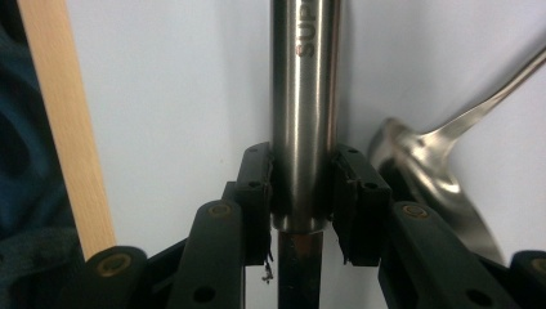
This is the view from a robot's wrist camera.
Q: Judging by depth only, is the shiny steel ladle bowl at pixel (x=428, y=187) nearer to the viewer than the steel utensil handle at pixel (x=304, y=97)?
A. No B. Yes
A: A
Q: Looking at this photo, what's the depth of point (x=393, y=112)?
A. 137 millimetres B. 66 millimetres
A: A
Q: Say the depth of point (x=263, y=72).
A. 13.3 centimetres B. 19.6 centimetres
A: A
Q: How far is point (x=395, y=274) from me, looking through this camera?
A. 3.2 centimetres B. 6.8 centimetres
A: B
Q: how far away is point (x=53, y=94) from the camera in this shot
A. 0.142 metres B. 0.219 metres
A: A
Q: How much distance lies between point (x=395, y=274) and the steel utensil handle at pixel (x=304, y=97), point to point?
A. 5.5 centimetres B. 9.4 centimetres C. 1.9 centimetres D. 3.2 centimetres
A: A
